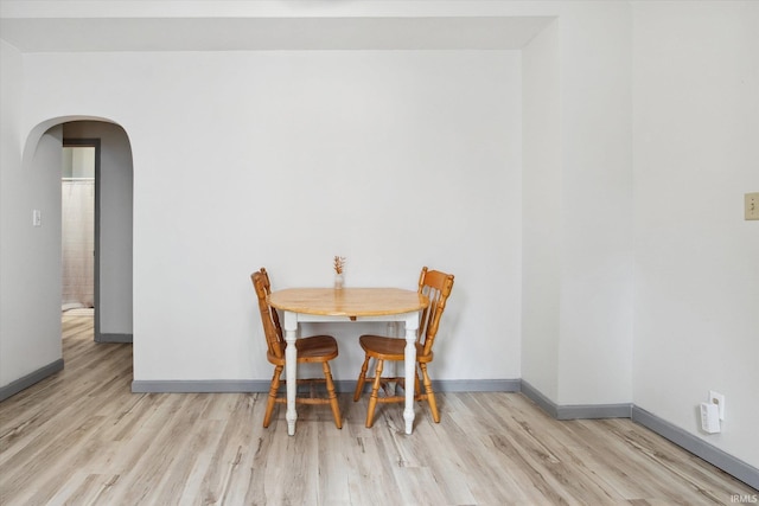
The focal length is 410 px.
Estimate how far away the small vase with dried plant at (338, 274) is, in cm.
265.8
